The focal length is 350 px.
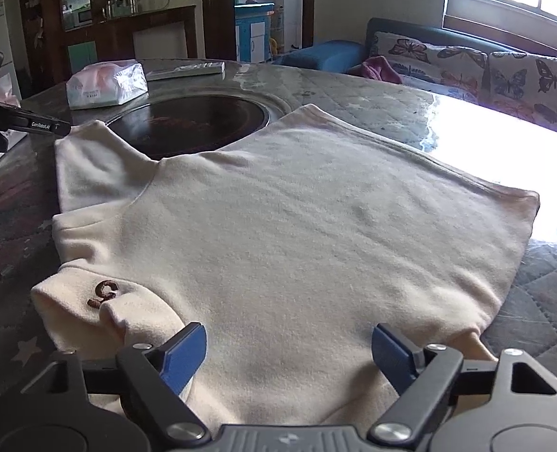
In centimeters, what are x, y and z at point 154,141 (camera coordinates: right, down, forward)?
(-14.6, -10.1, 39.2)

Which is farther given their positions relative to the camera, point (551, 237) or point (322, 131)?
point (322, 131)

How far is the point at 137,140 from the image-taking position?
0.401 metres

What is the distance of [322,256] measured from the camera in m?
0.221

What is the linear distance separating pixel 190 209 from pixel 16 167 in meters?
0.303

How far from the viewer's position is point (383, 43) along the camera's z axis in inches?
63.69

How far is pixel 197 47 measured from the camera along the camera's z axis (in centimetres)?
237.8

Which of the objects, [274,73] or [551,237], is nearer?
[551,237]

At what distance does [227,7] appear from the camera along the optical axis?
2.271m

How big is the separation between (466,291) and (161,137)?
362mm

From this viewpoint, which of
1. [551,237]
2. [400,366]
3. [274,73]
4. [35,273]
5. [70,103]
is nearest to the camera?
[400,366]

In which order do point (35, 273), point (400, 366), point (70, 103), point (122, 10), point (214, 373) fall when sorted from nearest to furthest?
point (400, 366) < point (214, 373) < point (35, 273) < point (70, 103) < point (122, 10)

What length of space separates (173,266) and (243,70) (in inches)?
21.33

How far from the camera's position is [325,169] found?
309 mm

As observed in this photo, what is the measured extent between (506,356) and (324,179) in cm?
23.5

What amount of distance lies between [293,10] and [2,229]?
444.5 cm

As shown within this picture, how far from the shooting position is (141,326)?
0.155 meters

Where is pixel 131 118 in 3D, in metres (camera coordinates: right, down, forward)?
(-0.211, -0.156, 0.460)

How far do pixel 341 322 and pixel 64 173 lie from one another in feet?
1.044

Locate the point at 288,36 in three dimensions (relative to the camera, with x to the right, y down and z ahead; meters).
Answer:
(0.112, -2.356, 3.918)

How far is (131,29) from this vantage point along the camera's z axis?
1.839 m

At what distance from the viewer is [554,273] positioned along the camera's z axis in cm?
20.7
